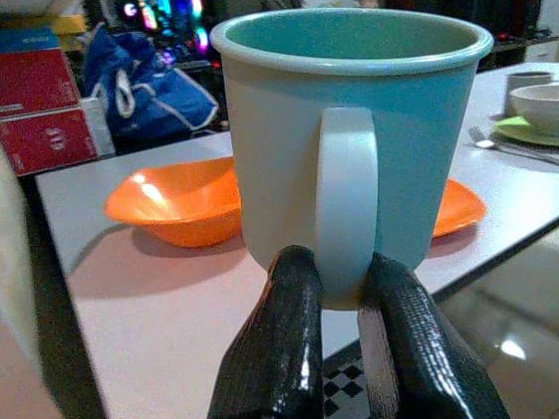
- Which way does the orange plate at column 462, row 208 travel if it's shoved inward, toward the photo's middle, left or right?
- left
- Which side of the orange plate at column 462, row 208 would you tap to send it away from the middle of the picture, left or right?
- left
